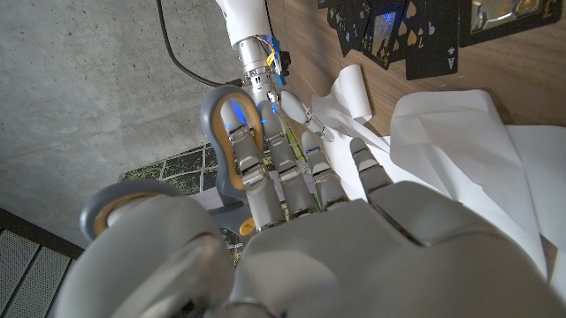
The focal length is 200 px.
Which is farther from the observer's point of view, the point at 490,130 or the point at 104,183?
the point at 104,183

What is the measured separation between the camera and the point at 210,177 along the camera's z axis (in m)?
0.88

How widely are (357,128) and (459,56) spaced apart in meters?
0.18

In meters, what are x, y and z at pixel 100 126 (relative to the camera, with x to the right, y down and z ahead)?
(-0.821, -0.156, 0.907)

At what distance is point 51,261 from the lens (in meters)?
1.18

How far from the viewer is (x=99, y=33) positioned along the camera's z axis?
70.9 cm

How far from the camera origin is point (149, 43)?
2.512 feet

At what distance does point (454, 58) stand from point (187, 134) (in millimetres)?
1078

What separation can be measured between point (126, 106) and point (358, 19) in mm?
994

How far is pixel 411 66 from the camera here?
238 mm

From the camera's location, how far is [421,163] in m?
0.20

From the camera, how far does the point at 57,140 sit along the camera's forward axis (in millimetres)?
895

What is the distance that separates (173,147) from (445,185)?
1.15 meters

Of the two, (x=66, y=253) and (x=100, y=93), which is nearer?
(x=100, y=93)

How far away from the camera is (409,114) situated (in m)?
0.20

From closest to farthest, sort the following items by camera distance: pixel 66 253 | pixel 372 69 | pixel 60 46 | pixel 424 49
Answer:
pixel 424 49 → pixel 372 69 → pixel 60 46 → pixel 66 253

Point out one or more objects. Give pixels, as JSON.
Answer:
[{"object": "scissors", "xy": [226, 132]}]

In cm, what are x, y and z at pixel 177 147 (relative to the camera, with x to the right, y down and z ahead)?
(-55.5, -7.9, 107.8)
